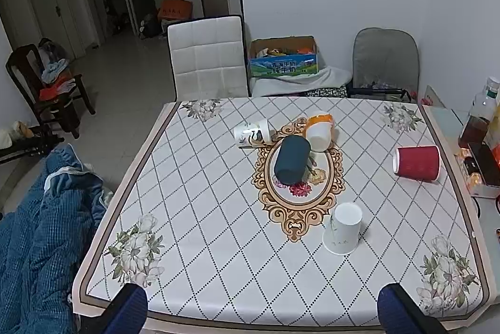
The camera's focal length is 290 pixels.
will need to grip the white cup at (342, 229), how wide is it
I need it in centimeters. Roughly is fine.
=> 6
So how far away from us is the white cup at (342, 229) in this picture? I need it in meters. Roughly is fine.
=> 0.49
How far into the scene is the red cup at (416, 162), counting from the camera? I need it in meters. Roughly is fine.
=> 0.60
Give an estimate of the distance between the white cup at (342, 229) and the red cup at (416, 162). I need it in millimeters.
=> 285
